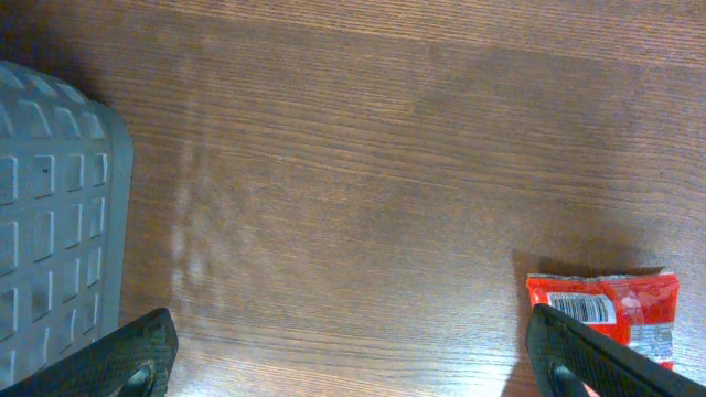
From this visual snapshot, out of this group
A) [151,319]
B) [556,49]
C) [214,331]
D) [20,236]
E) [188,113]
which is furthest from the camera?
[214,331]

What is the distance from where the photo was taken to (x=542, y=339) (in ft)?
0.290

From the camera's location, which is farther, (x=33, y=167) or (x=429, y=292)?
(x=429, y=292)

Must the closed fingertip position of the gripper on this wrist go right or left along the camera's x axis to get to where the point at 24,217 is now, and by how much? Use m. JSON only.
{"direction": "left", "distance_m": 0.170}

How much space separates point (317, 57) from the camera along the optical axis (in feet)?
0.878

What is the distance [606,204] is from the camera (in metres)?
0.269

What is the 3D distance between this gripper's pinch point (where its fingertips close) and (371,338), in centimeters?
22.2

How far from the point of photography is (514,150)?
268 millimetres

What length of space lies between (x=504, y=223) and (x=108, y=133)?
0.980ft

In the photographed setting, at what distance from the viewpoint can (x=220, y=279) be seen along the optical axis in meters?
0.302

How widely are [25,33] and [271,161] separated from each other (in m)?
0.217

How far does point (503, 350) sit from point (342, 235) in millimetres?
164

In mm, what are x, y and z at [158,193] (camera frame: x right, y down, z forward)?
(-161, -5, 293)

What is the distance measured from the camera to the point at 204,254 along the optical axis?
0.299 m

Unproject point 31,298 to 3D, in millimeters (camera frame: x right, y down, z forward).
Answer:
(-180, 55, 197)

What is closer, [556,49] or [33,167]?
[33,167]

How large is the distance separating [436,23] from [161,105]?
0.220 meters

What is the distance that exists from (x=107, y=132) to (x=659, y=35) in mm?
394

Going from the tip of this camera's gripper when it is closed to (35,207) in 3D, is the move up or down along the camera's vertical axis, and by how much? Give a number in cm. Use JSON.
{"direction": "up", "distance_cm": 2.9}

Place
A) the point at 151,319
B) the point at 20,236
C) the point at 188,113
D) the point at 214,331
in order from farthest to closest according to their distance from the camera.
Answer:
the point at 214,331 > the point at 188,113 > the point at 20,236 > the point at 151,319

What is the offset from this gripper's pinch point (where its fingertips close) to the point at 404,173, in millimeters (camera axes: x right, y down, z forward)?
(39, -53, 182)

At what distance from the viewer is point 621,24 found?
0.816 feet

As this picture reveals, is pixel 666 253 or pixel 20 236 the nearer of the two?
pixel 20 236

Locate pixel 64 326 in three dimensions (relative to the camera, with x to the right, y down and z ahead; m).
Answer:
(-0.188, 0.083, 0.230)

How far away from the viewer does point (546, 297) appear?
0.265 metres

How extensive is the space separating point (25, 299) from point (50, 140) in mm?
88

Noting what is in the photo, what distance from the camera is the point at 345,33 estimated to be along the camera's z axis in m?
0.263
